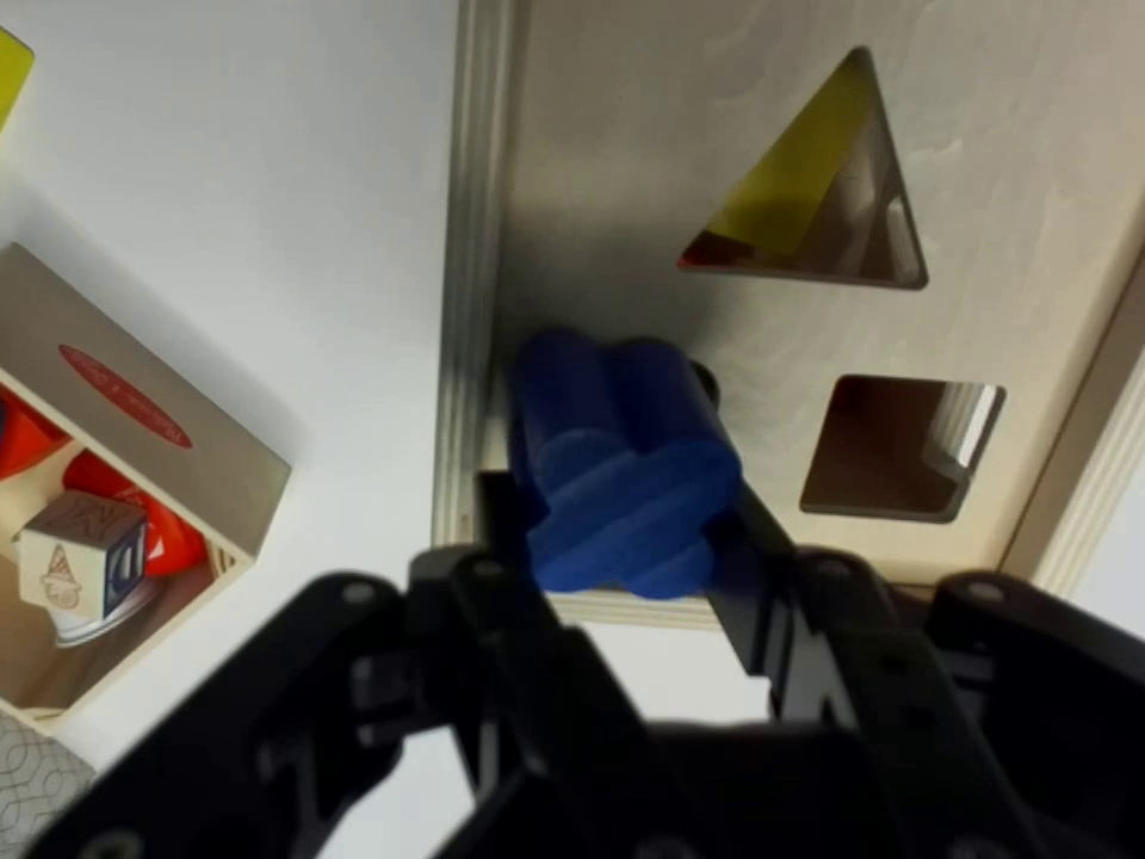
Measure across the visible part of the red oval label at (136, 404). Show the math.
Physical span ≈ 5.6 cm
Edge pixels: (58, 346), (192, 446)
Span in the image = √((192 - 58)² + (446 - 346)²) = 167 px
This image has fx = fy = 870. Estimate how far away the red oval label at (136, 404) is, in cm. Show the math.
Depth = focal length × physical span / span in the image = 870 × 5.6 / 167 = 29.2 cm
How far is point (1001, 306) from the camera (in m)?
0.169
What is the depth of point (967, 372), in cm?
17.7
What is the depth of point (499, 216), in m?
0.161
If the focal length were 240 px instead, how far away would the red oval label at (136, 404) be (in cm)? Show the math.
Depth = focal length × physical span / span in the image = 240 × 5.6 / 167 = 8.0 cm
